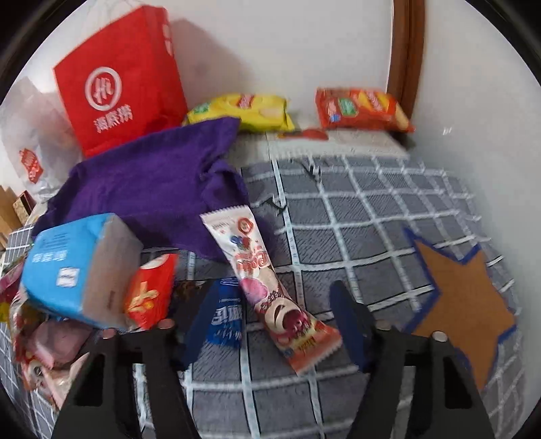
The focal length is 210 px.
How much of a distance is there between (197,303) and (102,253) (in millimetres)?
95

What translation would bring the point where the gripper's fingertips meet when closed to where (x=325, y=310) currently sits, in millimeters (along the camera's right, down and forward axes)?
(33, 18, 2)

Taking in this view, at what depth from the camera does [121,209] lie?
0.682ft

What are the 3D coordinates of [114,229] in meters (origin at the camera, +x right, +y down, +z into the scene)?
(-0.127, 0.000, 0.131)

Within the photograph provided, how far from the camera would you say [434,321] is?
11.1 centimetres

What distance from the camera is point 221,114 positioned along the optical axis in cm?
29.2

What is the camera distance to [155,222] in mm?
152

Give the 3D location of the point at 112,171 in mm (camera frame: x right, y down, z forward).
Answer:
(-282, -101, 273)

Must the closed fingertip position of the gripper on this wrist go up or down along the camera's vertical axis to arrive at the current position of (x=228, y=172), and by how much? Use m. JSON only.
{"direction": "up", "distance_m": 0.087}

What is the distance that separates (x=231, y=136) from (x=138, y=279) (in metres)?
0.187

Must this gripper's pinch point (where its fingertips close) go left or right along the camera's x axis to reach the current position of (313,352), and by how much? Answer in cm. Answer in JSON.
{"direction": "right", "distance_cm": 2.2}

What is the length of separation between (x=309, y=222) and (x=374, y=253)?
6.3 cm

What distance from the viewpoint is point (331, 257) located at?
158mm

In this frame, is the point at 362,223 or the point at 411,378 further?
the point at 362,223

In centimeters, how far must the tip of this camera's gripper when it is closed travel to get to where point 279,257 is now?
3.4

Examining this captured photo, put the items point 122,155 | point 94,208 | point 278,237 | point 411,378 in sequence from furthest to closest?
1. point 122,155
2. point 94,208
3. point 278,237
4. point 411,378

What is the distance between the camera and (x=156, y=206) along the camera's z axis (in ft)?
0.678

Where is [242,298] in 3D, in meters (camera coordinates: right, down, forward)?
(-0.021, 0.047, 0.137)

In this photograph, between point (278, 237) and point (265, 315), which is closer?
point (265, 315)

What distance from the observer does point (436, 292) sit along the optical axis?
0.415 feet

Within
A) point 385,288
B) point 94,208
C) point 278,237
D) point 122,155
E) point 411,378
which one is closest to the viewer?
point 411,378

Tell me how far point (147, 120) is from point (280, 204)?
27.5cm

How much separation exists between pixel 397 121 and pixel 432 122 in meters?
0.095

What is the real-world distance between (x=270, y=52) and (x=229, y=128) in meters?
0.221

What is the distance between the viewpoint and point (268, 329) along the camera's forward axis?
11.4 cm

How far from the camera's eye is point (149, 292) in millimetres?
110

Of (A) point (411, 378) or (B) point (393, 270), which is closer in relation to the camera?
(A) point (411, 378)
